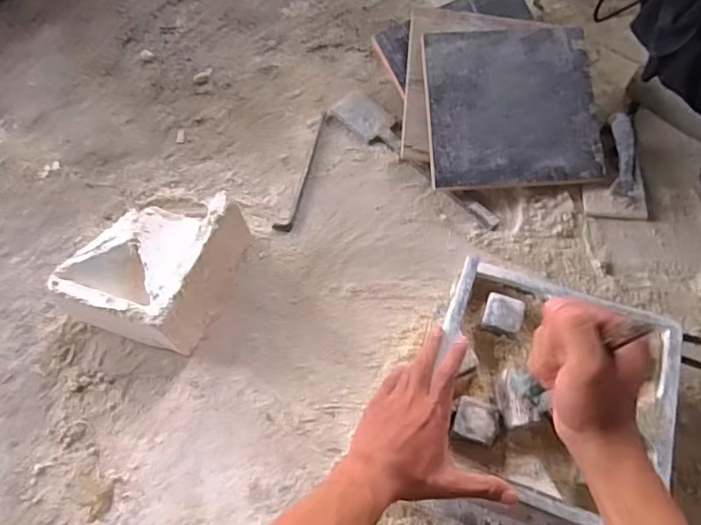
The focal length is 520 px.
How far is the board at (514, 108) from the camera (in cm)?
77.6
